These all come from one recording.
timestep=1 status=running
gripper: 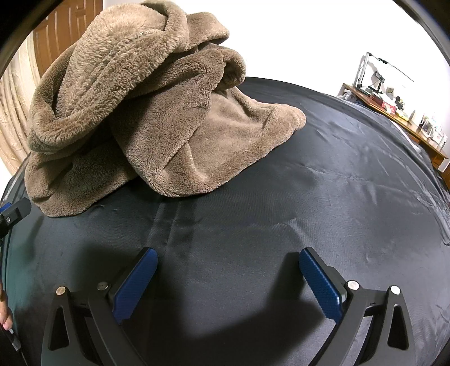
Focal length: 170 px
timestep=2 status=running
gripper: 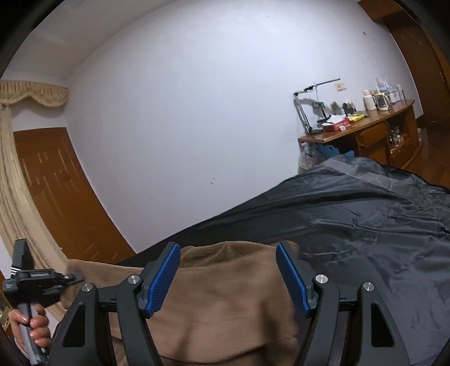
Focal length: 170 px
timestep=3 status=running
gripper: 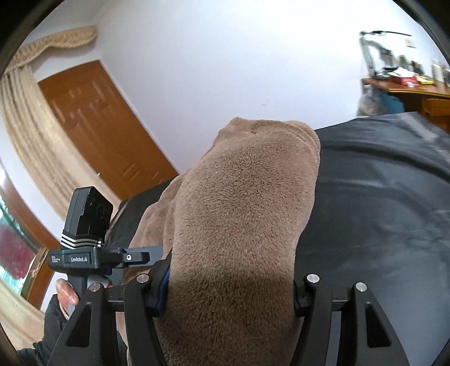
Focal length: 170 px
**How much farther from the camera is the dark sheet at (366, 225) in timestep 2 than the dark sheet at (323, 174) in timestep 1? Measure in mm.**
32 mm

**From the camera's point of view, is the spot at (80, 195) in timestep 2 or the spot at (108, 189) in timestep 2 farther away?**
the spot at (108, 189) in timestep 2

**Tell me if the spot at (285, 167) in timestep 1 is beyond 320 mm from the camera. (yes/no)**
no

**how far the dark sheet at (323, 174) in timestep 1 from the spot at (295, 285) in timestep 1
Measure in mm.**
118 mm

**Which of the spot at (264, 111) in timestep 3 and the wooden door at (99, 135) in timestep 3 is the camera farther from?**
the spot at (264, 111) in timestep 3

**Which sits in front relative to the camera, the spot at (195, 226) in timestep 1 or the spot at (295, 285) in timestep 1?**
the spot at (295, 285) in timestep 1

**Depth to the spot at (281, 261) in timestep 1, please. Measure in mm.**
114 mm

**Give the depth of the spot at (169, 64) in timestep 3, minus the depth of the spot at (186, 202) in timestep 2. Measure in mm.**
-566 mm

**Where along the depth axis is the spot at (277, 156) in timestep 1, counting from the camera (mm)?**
174 mm

